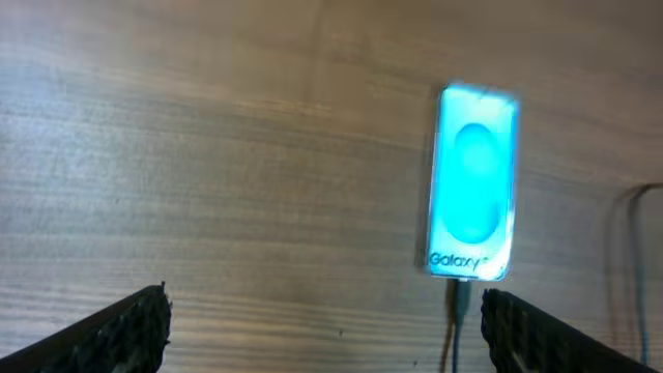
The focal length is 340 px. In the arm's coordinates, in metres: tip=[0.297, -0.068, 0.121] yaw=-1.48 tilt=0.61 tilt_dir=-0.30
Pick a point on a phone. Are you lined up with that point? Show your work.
Phone: at (474, 143)
Spot straight below the gripper: (278, 257)
Gap right in the picture ≈ 0.149 m
Gap up in the picture ≈ 0.086 m
Picture right, in the arm's axes = (cos(yaw), sin(yaw)) = (cos(-1.48), sin(-1.48)) = (0.091, -0.996)
Picture up, in the arm's axes = (-sin(yaw), cos(yaw)) = (0.996, 0.091)
Move = gap right × picture right + gap up × picture up = 0.149 × (0.091, -0.996) + 0.086 × (0.996, 0.091) = (0.099, -0.141) m
Goal = tip + move = (0.297, -0.068) + (0.099, -0.141) = (0.396, -0.209) m
Length of the move = √(0.099² + (-0.141)²) = 0.172 m
Lined up (within 0.02 m)? 0.172 ≥ 0.02, so no
